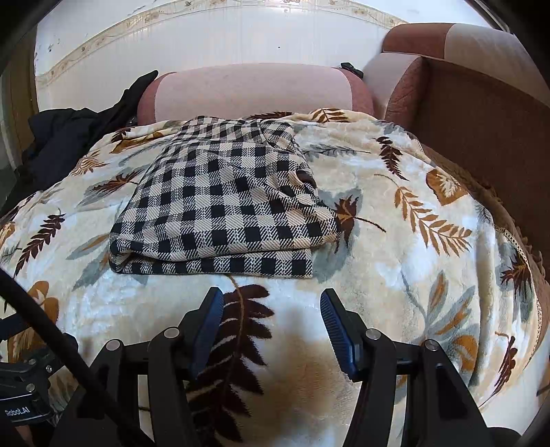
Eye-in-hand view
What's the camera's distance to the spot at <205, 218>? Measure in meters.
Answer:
0.190 meters.
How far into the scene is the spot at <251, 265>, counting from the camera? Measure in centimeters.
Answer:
18.9 centimeters.
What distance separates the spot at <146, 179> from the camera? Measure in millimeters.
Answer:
214 millimeters.
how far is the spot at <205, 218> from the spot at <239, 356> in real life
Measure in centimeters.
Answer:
12.4 centimeters.
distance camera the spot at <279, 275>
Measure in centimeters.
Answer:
19.3 centimeters.
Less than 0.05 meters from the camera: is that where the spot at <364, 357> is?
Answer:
No.
